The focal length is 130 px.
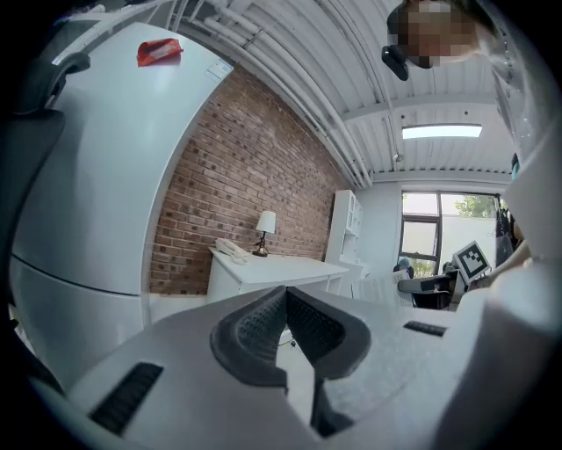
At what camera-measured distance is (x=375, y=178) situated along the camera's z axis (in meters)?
2.672

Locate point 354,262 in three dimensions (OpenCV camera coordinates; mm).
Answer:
(1080, 587, 1806)

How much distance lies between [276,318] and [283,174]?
1.383 metres

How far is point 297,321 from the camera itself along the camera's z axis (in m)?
0.089

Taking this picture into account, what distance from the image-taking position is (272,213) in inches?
42.60

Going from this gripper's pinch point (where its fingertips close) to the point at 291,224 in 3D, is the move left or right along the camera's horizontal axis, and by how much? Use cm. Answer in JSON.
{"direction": "right", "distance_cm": 9.2}

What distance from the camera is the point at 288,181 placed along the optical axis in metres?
1.405

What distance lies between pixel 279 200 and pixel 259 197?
246 mm

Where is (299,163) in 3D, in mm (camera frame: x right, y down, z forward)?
(201, -724, 1507)

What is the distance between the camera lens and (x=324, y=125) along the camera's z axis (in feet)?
4.839

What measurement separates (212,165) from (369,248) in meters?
3.005

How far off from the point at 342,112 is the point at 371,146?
3.006 ft

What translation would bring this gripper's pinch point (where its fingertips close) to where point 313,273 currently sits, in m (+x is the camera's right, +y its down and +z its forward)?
(0.193, 0.277, 0.713)

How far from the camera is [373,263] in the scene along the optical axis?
2362 mm

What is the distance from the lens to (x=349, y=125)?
1681mm

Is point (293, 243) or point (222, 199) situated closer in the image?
point (222, 199)

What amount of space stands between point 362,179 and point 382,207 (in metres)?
0.776

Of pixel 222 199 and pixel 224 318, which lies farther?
pixel 222 199

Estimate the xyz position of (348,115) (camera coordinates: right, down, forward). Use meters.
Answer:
(0.930, -1.521, 1.453)

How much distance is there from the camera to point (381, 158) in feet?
7.197

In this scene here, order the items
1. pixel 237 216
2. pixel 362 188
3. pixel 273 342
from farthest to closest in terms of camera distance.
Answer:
pixel 362 188
pixel 237 216
pixel 273 342

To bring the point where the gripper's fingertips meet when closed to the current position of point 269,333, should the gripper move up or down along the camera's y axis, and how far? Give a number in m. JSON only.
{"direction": "down", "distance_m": 0.026}

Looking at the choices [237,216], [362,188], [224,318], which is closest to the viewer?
[224,318]

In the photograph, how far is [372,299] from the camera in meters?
0.235

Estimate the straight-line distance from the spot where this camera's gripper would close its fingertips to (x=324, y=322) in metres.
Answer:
0.048

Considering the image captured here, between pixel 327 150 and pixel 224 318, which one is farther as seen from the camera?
pixel 327 150

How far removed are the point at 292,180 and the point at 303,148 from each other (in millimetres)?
506
